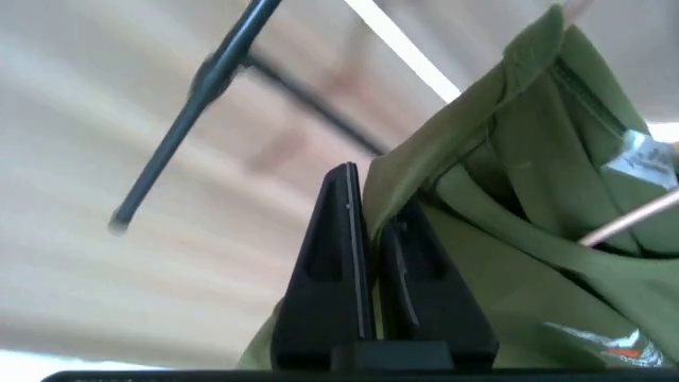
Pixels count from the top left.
Q: Has the spot at [99, 305] got more than 2000 millimetres of space between it and the camera?
A: no
Q: What distance is the spot at [272, 230] from the camera at? No need to be exact. Say it as you would aloud.
A: nine hundred fifty-three millimetres
Q: How far does the spot at [137, 236] lie from the point of view of this shot? No need to be exact. Say it as you would aloud.
A: eight hundred seventy millimetres
Q: distance between the spot at [131, 87] and the spot at [227, 65]? No need to be exact. Say it as you would aloud.
A: three hundred sixty-eight millimetres
Q: Tell me whether the spot at [83, 168] is closer to the camera than the spot at [227, 65].
A: no
Q: How far away from the viewer does the spot at [367, 34] sit? No need to be exact. Say it as you would aloud.
A: six hundred twenty-four millimetres
